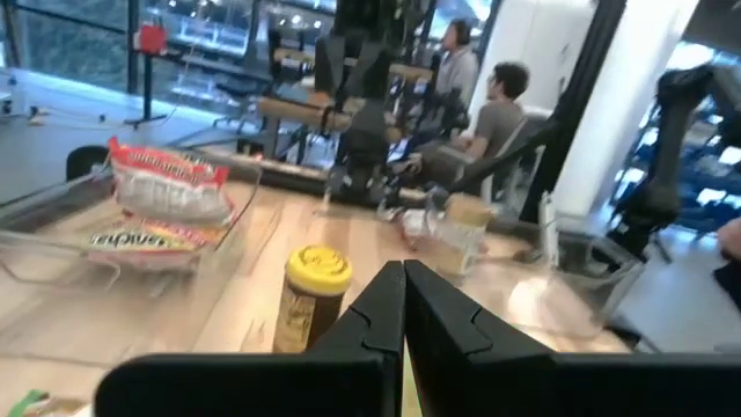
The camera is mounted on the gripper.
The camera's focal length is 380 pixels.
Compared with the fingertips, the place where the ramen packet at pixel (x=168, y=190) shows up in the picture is higher.
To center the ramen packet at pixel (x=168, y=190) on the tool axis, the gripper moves 22.7 centimetres to the left and 5.6 centimetres down.
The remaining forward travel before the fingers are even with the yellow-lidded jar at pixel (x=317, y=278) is 13.4 centimetres.
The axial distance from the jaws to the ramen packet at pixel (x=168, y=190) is 28.0 centimetres.
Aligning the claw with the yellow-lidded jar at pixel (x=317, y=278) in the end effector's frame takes 4.9 centimetres to the left and 7.7 centimetres down.
